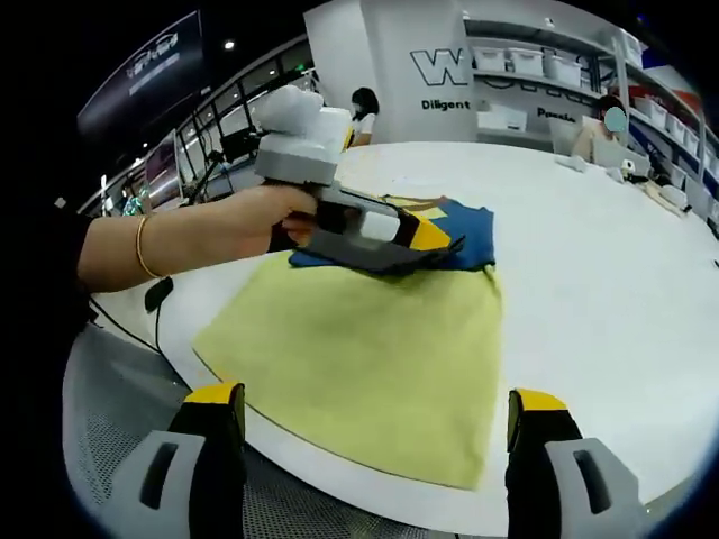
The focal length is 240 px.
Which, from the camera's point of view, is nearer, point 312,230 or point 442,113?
point 312,230

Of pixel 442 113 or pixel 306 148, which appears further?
pixel 442 113

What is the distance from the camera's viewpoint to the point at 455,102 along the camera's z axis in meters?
1.871

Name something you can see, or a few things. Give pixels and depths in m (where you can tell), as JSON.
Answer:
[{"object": "large white table", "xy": [629, 292]}, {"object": "yellow-green rectangular template", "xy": [372, 359], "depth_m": 0.212}]

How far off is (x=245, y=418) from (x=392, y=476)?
0.147 m

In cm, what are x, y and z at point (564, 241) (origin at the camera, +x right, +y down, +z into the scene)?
(30.5, -6.3, 28.2)

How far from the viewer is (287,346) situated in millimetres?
239

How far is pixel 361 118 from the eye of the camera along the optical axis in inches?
68.62

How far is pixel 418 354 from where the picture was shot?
207 mm

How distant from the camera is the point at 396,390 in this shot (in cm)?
18.5

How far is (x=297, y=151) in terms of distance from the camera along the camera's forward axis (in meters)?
0.139

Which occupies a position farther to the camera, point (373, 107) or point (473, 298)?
point (373, 107)

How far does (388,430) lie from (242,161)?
3021 mm

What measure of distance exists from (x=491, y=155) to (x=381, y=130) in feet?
7.044

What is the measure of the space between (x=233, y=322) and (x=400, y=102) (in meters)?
2.758

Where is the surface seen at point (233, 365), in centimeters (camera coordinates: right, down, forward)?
(-16.1, 9.7, 22.9)

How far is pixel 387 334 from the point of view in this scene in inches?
9.07

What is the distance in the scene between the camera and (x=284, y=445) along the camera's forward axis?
0.519 feet
